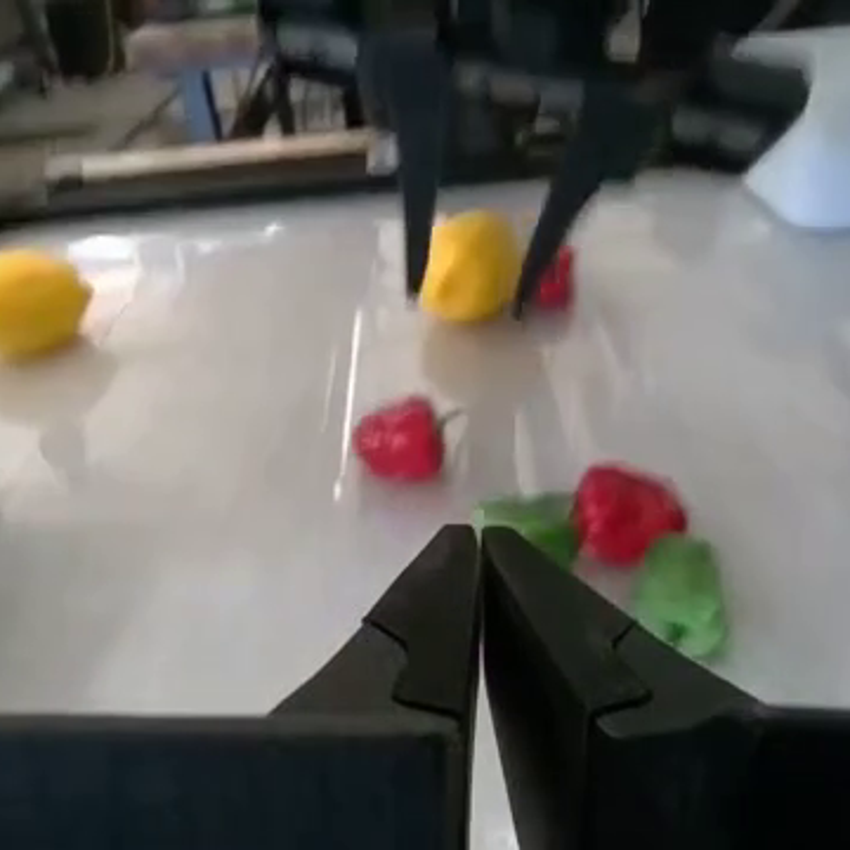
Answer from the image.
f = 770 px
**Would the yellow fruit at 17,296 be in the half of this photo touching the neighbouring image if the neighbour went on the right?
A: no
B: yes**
A: no

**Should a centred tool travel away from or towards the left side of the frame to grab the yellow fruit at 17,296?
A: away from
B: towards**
B: towards

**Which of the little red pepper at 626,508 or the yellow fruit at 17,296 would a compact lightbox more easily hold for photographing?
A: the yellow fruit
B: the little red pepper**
B: the little red pepper

